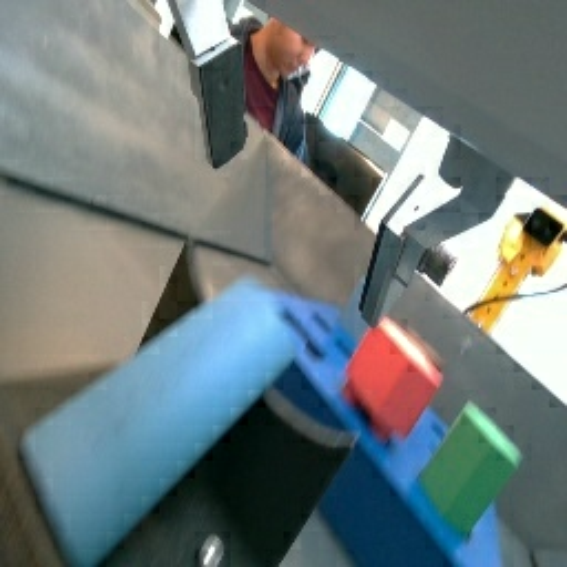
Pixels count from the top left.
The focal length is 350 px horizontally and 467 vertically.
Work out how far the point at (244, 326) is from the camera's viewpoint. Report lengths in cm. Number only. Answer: 15.1
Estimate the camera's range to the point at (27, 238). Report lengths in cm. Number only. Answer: 23.9
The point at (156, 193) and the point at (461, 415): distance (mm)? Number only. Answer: 348
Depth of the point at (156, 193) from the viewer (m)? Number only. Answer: 0.403
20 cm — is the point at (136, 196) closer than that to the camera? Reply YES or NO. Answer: NO.
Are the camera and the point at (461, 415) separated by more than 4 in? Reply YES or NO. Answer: YES.
